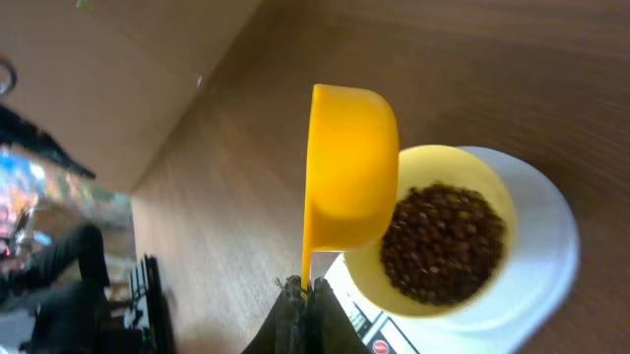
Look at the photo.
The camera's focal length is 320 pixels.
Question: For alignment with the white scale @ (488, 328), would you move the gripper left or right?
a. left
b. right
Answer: b

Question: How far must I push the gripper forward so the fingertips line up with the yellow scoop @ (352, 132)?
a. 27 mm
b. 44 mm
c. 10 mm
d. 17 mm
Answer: a

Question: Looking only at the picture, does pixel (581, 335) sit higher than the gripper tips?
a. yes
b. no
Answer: b

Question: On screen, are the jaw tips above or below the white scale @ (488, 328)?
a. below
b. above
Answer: b

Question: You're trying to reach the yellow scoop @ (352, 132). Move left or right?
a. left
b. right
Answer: b

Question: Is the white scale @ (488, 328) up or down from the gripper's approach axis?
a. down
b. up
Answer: a

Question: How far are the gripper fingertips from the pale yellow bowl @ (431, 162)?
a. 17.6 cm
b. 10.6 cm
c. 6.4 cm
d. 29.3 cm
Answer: a

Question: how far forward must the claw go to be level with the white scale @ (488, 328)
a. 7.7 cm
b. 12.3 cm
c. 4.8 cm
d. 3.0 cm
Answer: a

